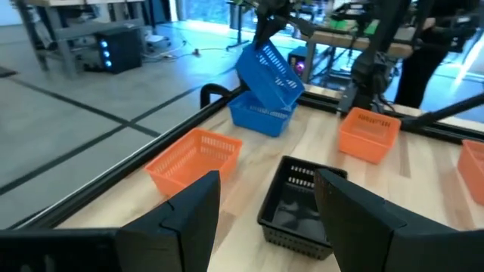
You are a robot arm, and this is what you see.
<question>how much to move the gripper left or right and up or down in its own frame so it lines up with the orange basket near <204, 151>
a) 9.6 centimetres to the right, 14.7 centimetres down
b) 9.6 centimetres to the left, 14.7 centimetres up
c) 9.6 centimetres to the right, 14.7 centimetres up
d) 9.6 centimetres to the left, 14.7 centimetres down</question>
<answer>d)</answer>
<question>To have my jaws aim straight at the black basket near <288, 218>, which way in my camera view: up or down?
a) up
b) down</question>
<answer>b)</answer>
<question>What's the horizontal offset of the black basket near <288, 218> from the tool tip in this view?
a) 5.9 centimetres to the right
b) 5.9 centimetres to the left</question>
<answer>a)</answer>
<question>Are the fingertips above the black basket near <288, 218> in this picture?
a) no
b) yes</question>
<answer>b)</answer>
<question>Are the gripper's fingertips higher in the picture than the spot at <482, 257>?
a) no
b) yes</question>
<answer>b)</answer>
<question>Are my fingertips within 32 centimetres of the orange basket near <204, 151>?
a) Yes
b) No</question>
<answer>b)</answer>
